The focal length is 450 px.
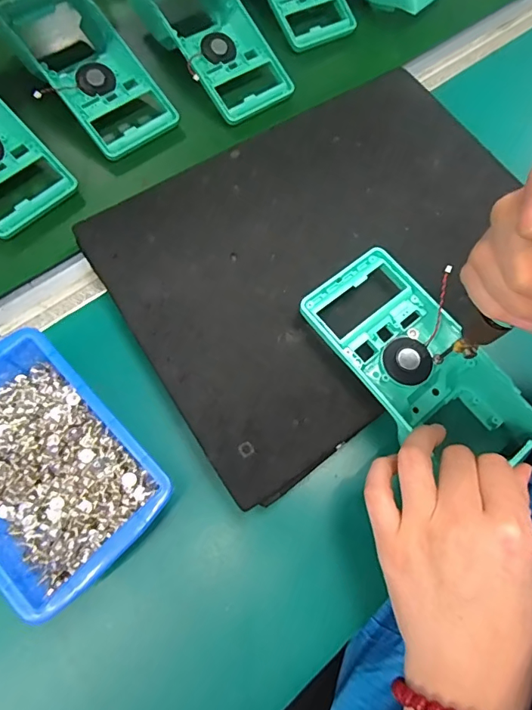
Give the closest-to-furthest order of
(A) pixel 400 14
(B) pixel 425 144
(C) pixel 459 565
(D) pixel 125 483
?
1. (C) pixel 459 565
2. (D) pixel 125 483
3. (B) pixel 425 144
4. (A) pixel 400 14

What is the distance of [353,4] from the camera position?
47.1 cm

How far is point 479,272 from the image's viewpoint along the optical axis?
0.199 meters

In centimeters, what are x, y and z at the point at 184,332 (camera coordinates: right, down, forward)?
(-5.7, -1.7, 31.8)

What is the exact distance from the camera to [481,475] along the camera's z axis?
9.81 inches

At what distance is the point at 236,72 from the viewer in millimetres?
423

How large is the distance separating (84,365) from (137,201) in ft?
0.442

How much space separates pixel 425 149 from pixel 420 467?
28.9cm

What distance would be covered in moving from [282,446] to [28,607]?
0.162 metres

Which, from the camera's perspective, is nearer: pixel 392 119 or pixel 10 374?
pixel 10 374

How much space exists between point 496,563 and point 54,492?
0.838ft

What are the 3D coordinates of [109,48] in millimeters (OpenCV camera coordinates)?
(-148, -290, 413)

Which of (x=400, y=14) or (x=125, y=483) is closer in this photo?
(x=125, y=483)

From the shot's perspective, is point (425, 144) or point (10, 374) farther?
point (425, 144)

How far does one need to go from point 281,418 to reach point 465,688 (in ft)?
0.548

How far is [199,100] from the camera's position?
43.8cm

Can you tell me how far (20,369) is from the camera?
0.312 m

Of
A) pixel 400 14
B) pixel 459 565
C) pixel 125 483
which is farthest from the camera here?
pixel 400 14

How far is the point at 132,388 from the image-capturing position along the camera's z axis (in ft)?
1.113

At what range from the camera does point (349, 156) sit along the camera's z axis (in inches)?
14.90

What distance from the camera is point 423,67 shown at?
1.495 feet

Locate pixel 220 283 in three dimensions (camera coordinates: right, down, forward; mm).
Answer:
(-34, -54, 332)

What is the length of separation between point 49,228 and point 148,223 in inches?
3.95
